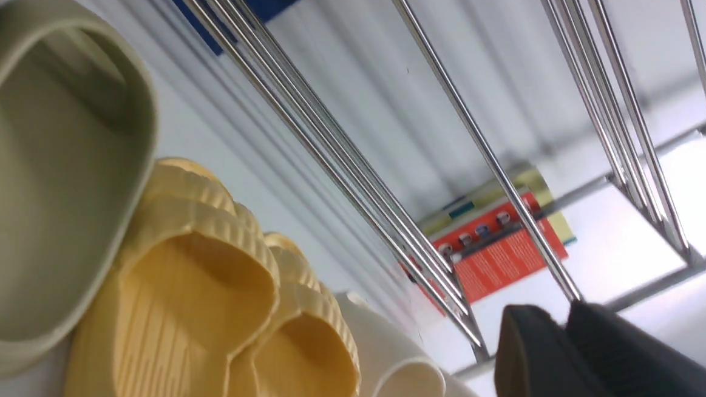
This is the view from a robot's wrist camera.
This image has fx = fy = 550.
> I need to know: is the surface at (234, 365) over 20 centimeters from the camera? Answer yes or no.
Yes.
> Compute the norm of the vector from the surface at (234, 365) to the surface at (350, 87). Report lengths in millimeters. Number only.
531
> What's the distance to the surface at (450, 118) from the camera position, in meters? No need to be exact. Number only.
0.83
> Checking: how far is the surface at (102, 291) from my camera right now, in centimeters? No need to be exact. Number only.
26
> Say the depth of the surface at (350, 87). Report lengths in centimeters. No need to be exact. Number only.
79
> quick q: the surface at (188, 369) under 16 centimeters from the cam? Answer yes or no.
No.
